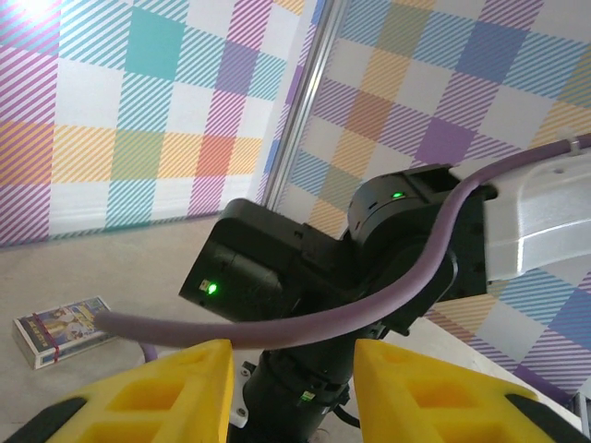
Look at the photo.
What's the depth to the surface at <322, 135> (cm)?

86.3

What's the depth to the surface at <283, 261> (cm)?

20.4

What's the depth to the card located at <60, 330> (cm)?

37.6

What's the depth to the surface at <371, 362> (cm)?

7.7

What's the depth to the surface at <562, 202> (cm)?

18.1

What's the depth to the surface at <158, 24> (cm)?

53.7

